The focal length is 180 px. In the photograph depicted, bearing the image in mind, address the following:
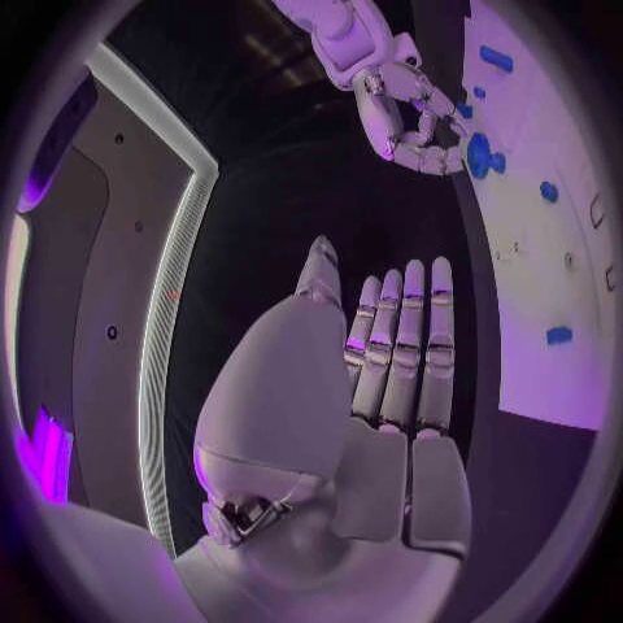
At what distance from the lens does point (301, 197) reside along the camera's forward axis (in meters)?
0.846

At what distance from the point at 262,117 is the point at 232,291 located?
106.1 centimetres

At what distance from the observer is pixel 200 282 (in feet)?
3.173

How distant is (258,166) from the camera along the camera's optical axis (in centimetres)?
111.0

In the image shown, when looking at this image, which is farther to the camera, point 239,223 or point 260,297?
point 239,223

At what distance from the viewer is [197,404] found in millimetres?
731

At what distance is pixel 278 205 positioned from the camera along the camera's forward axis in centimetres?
89.2

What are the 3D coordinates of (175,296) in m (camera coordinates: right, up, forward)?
(-0.988, 0.080, 1.017)

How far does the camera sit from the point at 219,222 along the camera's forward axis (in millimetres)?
1075

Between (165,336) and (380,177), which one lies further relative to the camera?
(165,336)

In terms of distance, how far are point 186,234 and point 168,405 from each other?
999mm

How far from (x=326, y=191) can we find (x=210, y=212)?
0.983 m

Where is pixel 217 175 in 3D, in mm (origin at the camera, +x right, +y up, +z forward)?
(-931, 1030, 1339)

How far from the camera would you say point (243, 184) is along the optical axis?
1.109 m

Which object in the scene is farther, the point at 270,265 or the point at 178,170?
the point at 178,170

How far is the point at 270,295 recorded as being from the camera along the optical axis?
2.450 feet

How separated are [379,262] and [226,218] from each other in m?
1.021

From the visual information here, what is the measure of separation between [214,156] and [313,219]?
4.550 feet

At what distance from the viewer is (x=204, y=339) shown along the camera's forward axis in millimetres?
824

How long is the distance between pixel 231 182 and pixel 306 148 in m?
0.672

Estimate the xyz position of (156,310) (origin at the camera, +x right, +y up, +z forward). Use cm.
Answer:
(-108.0, -0.1, 90.7)
